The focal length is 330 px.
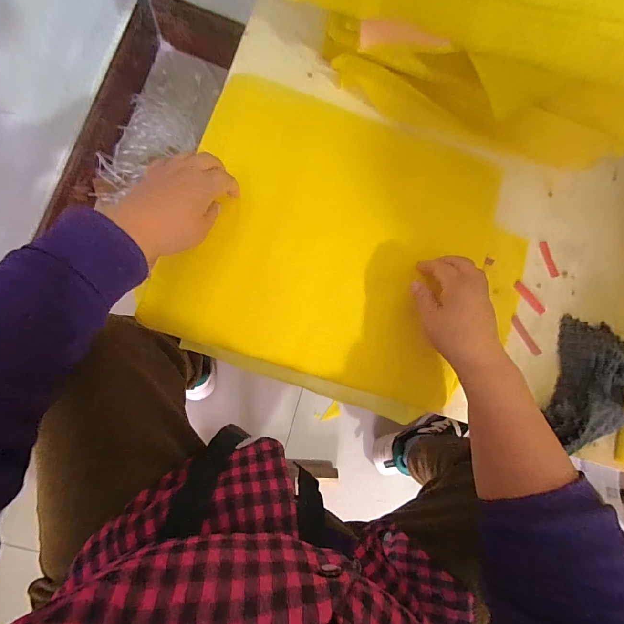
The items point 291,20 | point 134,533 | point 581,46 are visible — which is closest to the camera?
point 134,533

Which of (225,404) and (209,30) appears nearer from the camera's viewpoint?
(225,404)

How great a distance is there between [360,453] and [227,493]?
56.4 cm

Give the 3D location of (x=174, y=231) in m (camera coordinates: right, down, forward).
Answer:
(-0.125, -0.072, 0.296)

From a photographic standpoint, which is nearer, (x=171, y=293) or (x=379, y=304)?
(x=171, y=293)

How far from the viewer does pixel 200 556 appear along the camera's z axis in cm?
19.1

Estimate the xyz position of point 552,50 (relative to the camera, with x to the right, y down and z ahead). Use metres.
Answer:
(0.202, -0.220, 0.307)

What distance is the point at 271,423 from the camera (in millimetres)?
741

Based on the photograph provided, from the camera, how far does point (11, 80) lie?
1.741 feet

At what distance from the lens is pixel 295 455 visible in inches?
29.25

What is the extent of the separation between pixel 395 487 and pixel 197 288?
0.673 meters

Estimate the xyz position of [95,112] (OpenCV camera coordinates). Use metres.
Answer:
(-0.467, -0.422, 0.713)

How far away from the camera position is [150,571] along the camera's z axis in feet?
0.575

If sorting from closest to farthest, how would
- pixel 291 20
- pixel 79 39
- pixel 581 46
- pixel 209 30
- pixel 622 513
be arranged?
1. pixel 581 46
2. pixel 291 20
3. pixel 79 39
4. pixel 622 513
5. pixel 209 30

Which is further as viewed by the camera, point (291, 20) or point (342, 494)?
point (342, 494)

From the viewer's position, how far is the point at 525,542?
260 mm

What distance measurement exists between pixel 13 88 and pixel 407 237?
2.195 feet

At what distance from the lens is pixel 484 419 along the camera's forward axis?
28.8 centimetres

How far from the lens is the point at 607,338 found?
405 mm

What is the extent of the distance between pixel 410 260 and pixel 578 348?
22.8cm

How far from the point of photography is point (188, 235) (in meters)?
0.308

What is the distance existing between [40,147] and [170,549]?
734 mm

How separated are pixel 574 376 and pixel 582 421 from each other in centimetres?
5.4
